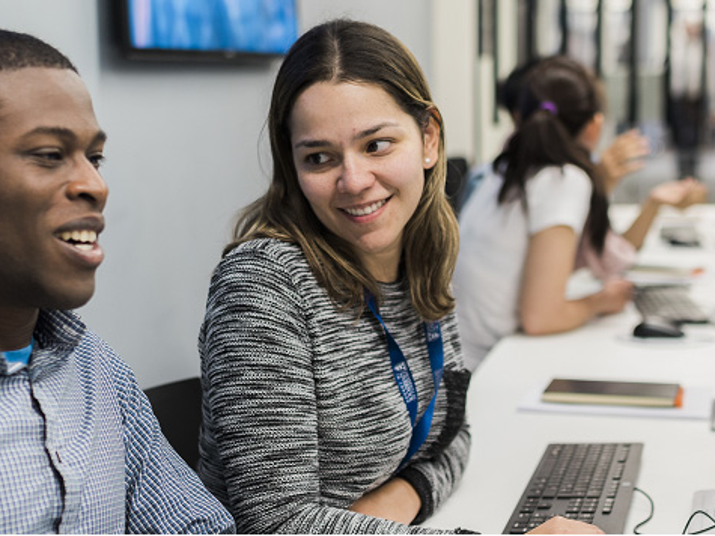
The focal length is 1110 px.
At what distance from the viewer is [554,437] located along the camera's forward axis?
1.73 m

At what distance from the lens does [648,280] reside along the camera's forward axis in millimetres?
3114

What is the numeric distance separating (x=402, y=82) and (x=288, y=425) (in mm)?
468

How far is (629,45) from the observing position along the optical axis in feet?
27.5

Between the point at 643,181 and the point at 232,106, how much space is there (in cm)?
681

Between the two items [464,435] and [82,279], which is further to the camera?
[464,435]

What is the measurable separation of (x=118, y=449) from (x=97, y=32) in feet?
4.76

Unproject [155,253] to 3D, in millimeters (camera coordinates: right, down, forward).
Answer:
(-456, -32, 2522)

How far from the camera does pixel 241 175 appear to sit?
9.62 ft

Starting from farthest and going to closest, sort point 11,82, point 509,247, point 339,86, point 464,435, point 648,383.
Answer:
point 509,247
point 648,383
point 464,435
point 339,86
point 11,82

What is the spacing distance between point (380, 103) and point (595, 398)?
30.1 inches

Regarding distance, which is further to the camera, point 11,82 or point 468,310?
point 468,310

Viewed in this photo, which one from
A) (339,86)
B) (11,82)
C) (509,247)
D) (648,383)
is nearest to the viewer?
(11,82)

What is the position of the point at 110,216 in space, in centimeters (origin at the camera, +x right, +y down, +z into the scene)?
(-51, -11, 231)

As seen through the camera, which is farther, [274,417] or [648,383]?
[648,383]

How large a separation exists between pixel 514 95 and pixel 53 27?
1377 mm

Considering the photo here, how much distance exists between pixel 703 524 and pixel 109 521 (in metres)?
0.74

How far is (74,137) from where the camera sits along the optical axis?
89 centimetres

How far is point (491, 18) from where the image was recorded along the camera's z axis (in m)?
6.64

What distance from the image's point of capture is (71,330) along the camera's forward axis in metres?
0.99

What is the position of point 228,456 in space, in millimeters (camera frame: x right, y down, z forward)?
(-144, 210, 1237)

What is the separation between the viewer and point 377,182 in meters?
1.38

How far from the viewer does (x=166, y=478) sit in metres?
1.13
